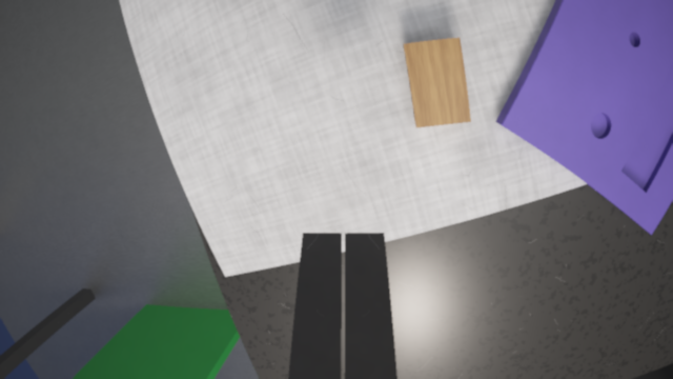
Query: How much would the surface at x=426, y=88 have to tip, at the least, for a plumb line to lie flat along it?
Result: 90°.
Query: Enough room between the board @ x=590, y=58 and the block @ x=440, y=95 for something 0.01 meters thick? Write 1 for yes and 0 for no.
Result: 1
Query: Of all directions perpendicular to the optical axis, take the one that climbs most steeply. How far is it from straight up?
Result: 68°.
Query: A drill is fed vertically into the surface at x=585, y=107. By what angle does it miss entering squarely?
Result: 0°.
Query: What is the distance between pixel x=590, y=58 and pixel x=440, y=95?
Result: 0.09 meters.
